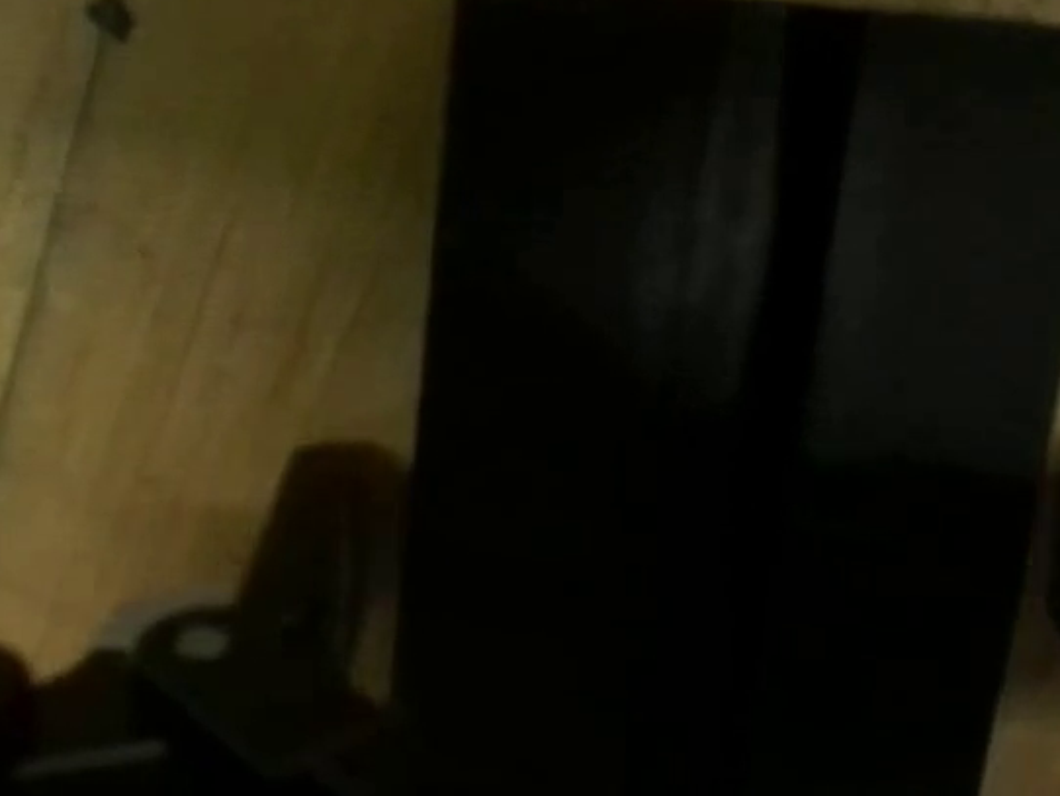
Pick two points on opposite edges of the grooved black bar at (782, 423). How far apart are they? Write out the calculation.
True size ≈ 6.5 cm
Edge pixels: (422, 389), (1045, 449)
Apparent size = sqrt((1045 - 422)^2 + (449 - 389)^2) = 626 px
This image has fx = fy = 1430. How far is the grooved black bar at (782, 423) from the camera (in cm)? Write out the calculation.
Distance from the camera = focal length * true size / apparent size = 1430 * 6.5 / 626 = 14.8 cm
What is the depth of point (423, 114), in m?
0.148
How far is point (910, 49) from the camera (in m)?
0.137
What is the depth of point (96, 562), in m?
0.159
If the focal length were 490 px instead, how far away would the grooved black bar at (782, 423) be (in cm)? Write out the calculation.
Distance from the camera = focal length * true size / apparent size = 490 * 6.5 / 626 = 5.1 cm
